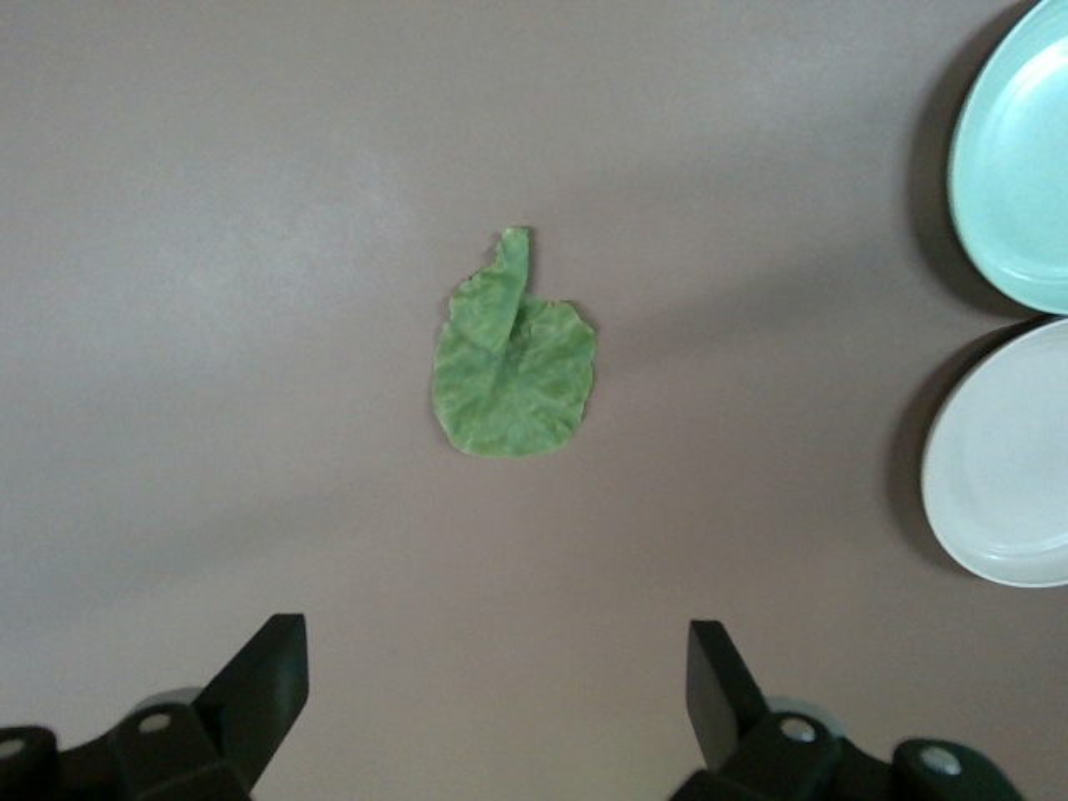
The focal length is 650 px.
**Could a parallel gripper set to 7cm close around the crinkled green lettuce? Answer yes or no.**
No

**So how long's the crinkled green lettuce? Measure in cm. A rough figure will do. Just the number.**
15

